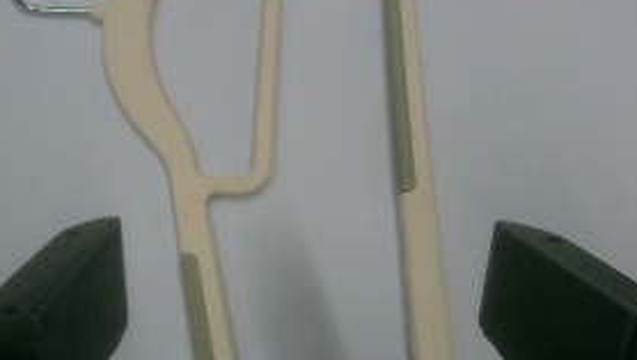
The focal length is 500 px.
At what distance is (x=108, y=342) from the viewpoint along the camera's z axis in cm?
8.7

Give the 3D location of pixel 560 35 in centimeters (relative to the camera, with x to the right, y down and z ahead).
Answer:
(10.2, -6.1, 23.1)

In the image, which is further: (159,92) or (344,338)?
(159,92)

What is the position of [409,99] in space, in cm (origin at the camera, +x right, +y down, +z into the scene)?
(3.4, -3.1, 20.2)

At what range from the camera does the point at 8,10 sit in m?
0.197

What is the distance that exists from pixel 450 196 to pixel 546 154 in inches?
1.75

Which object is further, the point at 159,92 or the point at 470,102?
the point at 470,102

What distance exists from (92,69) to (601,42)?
0.701 ft

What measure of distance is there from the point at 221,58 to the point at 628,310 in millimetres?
167

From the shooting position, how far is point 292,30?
0.212m

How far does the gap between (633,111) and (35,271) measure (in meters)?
0.228

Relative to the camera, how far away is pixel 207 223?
0.555ft

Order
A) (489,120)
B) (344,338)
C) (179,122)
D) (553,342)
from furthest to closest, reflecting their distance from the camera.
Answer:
1. (489,120)
2. (179,122)
3. (344,338)
4. (553,342)

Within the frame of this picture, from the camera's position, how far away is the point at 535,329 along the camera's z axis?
88 millimetres

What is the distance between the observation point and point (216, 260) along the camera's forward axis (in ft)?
0.539

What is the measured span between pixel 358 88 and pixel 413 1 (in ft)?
0.175

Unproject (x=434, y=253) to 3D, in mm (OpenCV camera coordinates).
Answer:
(39, 25, 176)

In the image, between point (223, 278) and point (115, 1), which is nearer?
point (223, 278)

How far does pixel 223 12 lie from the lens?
0.211 meters

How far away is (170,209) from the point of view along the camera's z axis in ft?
0.561

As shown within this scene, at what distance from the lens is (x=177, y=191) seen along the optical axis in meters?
0.173

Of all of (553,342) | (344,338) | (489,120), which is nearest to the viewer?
(553,342)

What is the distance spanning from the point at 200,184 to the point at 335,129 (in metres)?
0.056
